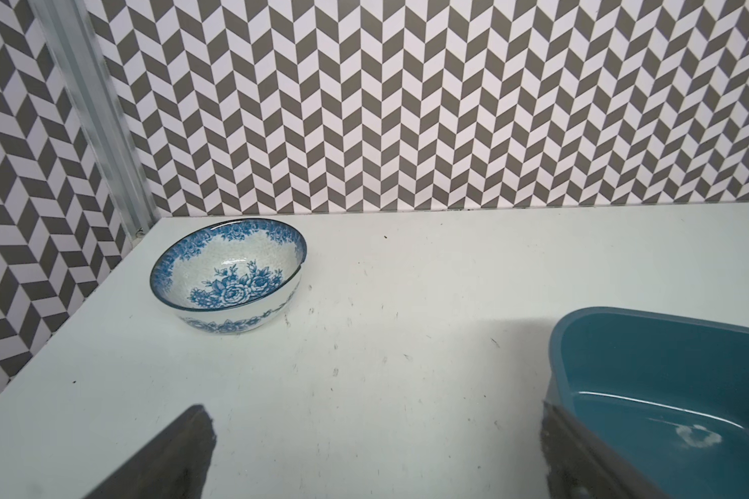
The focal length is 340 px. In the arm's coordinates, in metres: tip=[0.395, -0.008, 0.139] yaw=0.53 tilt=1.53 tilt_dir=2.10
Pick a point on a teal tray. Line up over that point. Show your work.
Teal tray: pixel (632, 317)
Where the gripper would land: below the image
Error right in the image ≈ 0.179 m
Error up in the image ≈ 0.106 m
Image right, in the arm's axes = (cos(yaw), sin(yaw)) = (cos(0.53), sin(0.53)) = (0.863, 0.506)
Image up, in the arm's axes = (-sin(yaw), cos(yaw)) = (-0.506, 0.863)
Move = error right × image right + error up × image up = 0.179 × (0.863, 0.506) + 0.106 × (-0.506, 0.863) = (0.101, 0.182) m
New position = tip + move = (0.395, -0.008) + (0.101, 0.182) = (0.496, 0.174) m
Distance to move = √(0.101² + 0.182²) = 0.208 m
Already lined up (within 0.02 m)? 0.208 ≥ 0.02, so no
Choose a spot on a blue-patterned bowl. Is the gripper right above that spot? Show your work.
Blue-patterned bowl: pixel (232, 288)
Where the gripper would land: below the image
Error right in the image ≈ -0.128 m
Error up in the image ≈ 0.211 m
Image right, in the arm's axes = (cos(yaw), sin(yaw)) = (cos(0.53), sin(0.53)) = (0.863, 0.506)
Image up, in the arm's axes = (-sin(yaw), cos(yaw)) = (-0.506, 0.863)
Move = error right × image right + error up × image up = -0.128 × (0.863, 0.506) + 0.211 × (-0.506, 0.863) = (-0.217, 0.117) m
New position = tip + move = (0.395, -0.008) + (-0.217, 0.117) = (0.178, 0.109) m
Distance to move = √((-0.217)² + 0.117²) = 0.247 m
Lined up (within 0.02 m)? 0.247 ≥ 0.02, so no
